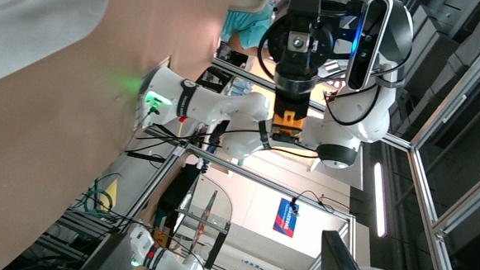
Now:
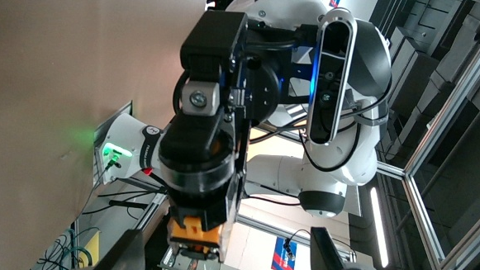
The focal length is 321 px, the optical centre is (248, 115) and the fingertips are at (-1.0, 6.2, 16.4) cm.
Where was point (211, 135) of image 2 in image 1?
[307, 62]
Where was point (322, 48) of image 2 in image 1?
[366, 18]
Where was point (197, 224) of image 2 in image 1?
[292, 114]
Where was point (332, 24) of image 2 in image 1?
[375, 1]
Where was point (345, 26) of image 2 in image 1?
[384, 3]
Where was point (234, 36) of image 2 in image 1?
[318, 6]
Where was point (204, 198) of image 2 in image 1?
[298, 99]
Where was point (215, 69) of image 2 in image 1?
[307, 25]
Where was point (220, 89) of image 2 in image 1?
[310, 38]
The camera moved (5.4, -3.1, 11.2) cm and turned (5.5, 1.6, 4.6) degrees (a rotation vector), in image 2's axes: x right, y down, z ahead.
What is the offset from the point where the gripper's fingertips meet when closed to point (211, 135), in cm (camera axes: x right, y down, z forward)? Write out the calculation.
Match in image 1: (307, 62)
Lens distortion: small
Without the rotation = (307, 62) rotated by (-5.5, -1.6, -4.6) degrees = (294, 89)
Shift in x = 294 - 211 = 83 px
Pixels from centre = 294 - 248 = 46 px
Depth = (focal length · move right - pixels from centre · move ahead) / shift = (321 · 5.4 - 46 · 11.2) / 83 = (1733.4 - 515.2) / 83 = 1218.2 / 83 = 14.7 cm
Right of the camera = (x - centre x) · depth / focal length = (211 - 248) · 14.7 / 321 = -1.7 cm
Down from the camera = (y - centre y) · depth / focal length = (135 - 115) · 14.7 / 321 = 0.9 cm
From the fingertips = (right, down, depth) - fingertips = (-1.7, 0.9, 14.7) - (-1.0, 6.2, 16.4) = (-0.7, -5.3, -1.7) cm
Between the fingers? no
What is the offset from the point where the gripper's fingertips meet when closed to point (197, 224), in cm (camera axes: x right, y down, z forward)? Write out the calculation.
Match in image 1: (292, 114)
Lens distortion: small
Without the rotation = (292, 114) rotated by (-5.5, -1.6, -4.6) degrees = (284, 142)
Shift in x = 284 - 197 = 87 px
Pixels from centre = 284 - 248 = 36 px
Depth = (focal length · move right - pixels from centre · move ahead) / shift = (321 · 5.4 - 36 · 11.2) / 87 = (1733.4 - 403.2) / 87 = 1330.2 / 87 = 15.3 cm
Right of the camera = (x - centre x) · depth / focal length = (197 - 248) · 15.3 / 321 = -2.4 cm
Down from the camera = (y - centre y) · depth / focal length = (224 - 115) · 15.3 / 321 = 5.2 cm
From the fingertips = (right, down, depth) - fingertips = (-2.4, 5.2, 15.3) - (-1.0, 6.2, 16.4) = (-1.4, -1.0, -1.1) cm
Between the fingers? maybe
